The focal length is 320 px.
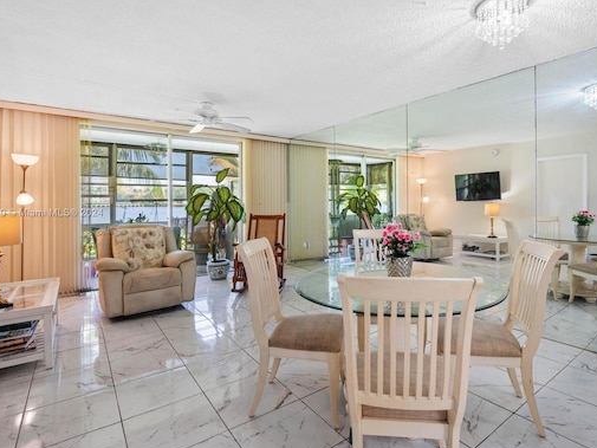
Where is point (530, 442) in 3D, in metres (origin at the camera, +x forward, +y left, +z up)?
(1.51, -1.15, -1.08)

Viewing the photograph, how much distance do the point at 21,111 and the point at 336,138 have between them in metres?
4.20

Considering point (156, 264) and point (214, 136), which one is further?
point (214, 136)

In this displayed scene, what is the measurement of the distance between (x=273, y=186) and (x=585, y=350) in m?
4.97

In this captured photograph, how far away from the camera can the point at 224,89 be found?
3478 millimetres

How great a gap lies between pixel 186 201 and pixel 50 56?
280 cm

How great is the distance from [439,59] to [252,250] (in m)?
2.26

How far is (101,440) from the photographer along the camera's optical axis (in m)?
1.78

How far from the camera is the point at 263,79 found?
319 centimetres

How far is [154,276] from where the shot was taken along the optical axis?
359 cm

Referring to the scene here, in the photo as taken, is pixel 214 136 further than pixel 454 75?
Yes

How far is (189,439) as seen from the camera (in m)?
1.73

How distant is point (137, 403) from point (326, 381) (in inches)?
45.9

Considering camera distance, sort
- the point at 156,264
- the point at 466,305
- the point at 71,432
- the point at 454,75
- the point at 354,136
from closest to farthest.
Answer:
the point at 466,305 < the point at 71,432 < the point at 454,75 < the point at 156,264 < the point at 354,136

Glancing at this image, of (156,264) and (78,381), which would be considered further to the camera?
(156,264)

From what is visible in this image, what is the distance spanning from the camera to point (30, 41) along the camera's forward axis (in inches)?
102

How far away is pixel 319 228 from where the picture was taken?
599 centimetres

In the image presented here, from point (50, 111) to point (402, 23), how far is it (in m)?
4.40

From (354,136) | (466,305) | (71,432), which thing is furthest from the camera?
(354,136)

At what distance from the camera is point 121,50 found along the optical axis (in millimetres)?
2650

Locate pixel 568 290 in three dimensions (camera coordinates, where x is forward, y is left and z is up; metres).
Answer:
(3.15, -2.87, -0.70)

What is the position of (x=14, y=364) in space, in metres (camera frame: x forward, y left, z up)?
(2.50, 1.97, -0.98)

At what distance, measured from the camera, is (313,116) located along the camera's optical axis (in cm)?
457
